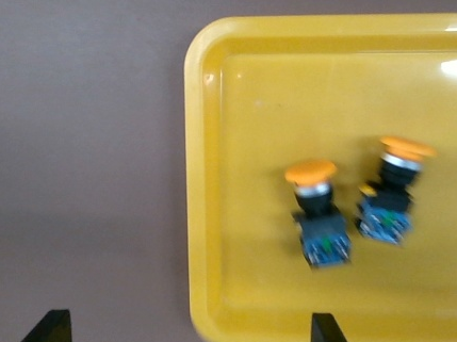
**Question:** For alignment with the orange-yellow button at column 310, row 173, what lateral step should the arm take (cm)?
**Answer:** 8.0 to the right

**Question:** How far is the fingertip position from the yellow tray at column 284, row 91 (cm)?
**Answer:** 21.4

**Question:** Looking through the gripper camera, what's the vertical distance between the gripper's aim line and the orange-yellow button at column 310, row 173 (cm)?
**Answer:** 4.1 up

**Question:** What forward advance puts the fingertips level with the orange-yellow button at column 310, row 173 (cm)?
**Answer:** 15.7

